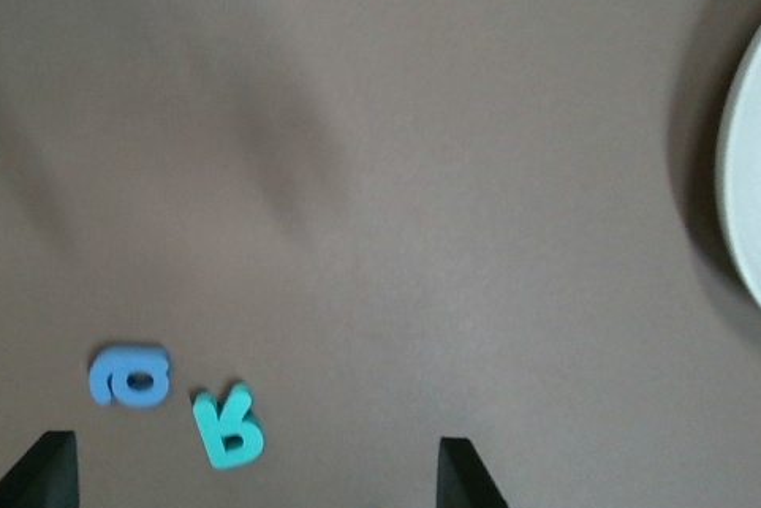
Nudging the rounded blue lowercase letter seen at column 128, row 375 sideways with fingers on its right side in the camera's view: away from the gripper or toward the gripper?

Away from the gripper.

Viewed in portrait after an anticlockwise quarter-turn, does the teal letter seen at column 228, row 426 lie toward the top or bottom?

Bottom.

